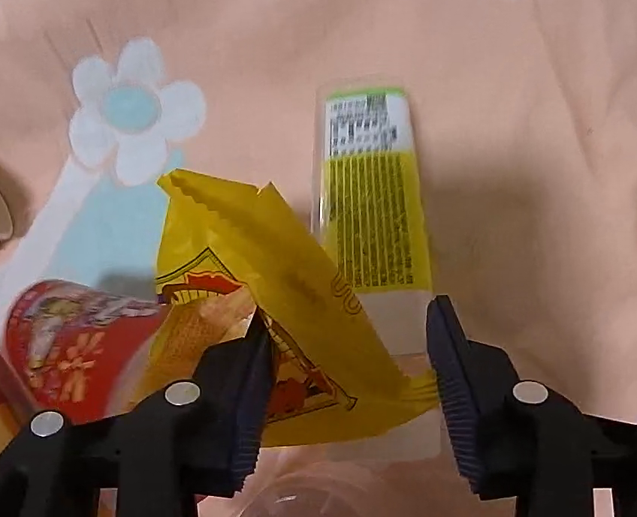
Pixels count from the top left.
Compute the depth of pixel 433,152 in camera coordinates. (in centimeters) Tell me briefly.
Somewhere near 22.1 cm.
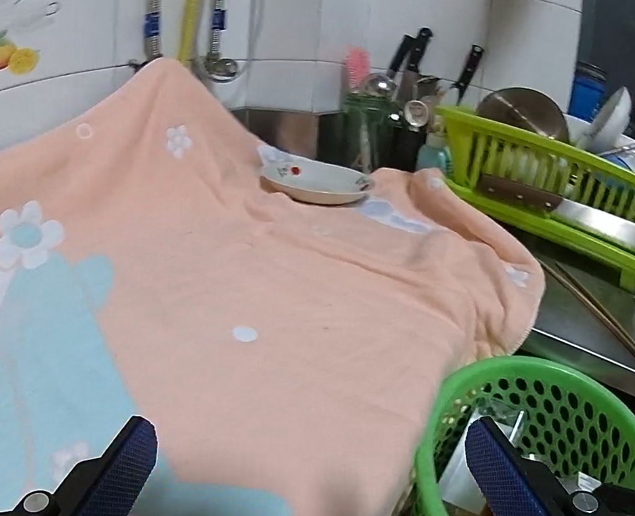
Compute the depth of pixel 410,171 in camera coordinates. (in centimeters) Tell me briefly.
Somewhere near 71.4 cm.
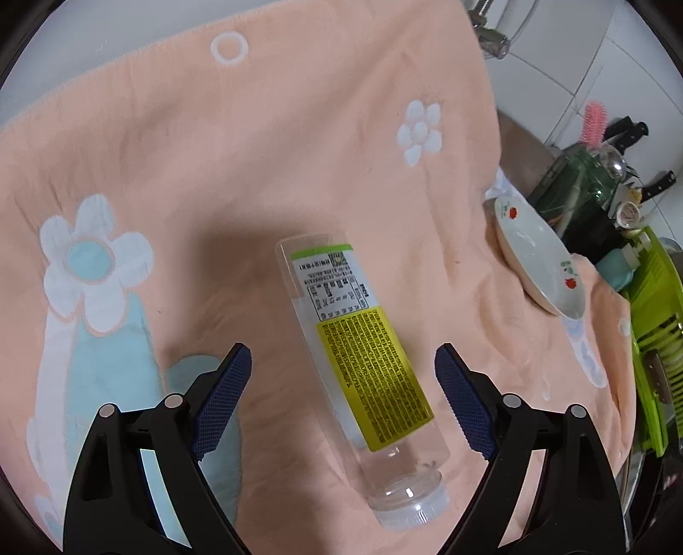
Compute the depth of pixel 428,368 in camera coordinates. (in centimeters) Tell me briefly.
Somewhere near 16.2 cm.
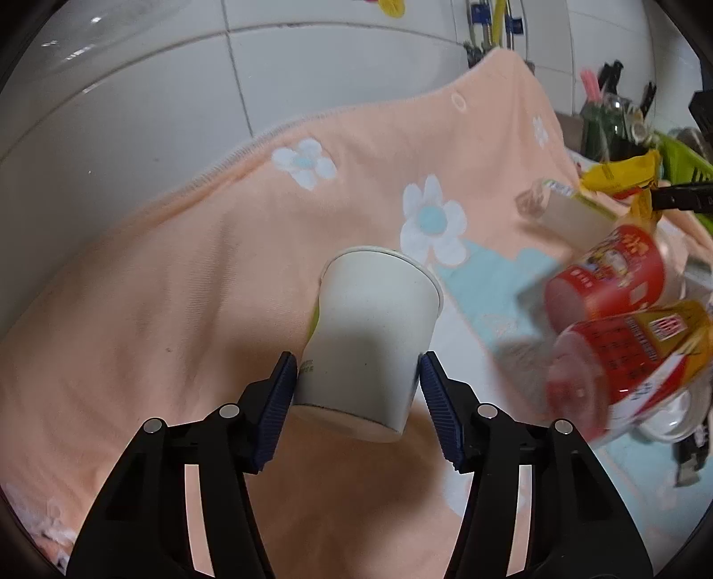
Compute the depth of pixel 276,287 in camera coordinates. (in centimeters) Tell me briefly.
Somewhere near 15.3 cm.
